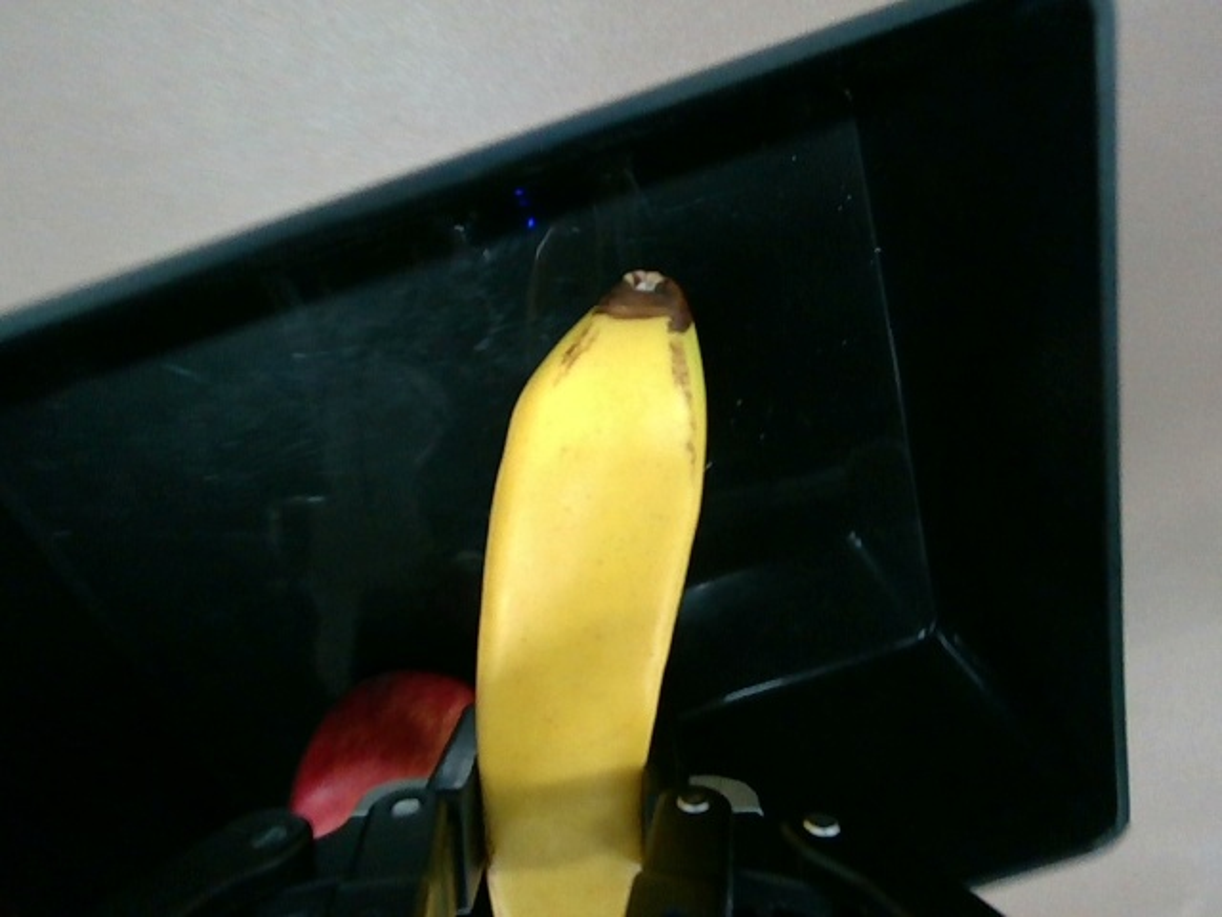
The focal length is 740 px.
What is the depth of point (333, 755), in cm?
24.9
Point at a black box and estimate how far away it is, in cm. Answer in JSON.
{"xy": [993, 633], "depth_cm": 26.8}
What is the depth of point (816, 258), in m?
0.24
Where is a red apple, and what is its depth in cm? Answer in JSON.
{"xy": [384, 734], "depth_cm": 25.1}
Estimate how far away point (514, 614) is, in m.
0.12
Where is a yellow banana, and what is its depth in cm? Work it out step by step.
Pixel: (594, 554)
Endpoints: (484, 584), (676, 615)
Apparent span = √((676 − 484)² + (615 − 584)²) = 194 px
Actual span ≈ 3.3 cm
Distance from the camera = focal length × actual span ÷ apparent span = 740 × 3.3 ÷ 194 = 12.6 cm
